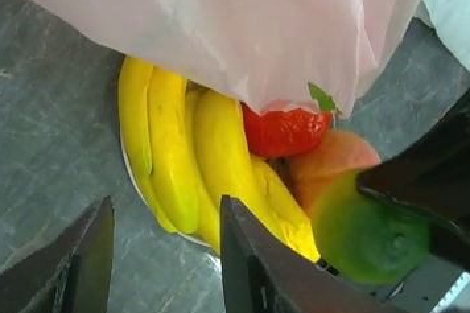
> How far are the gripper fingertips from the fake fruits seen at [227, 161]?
0.230 m
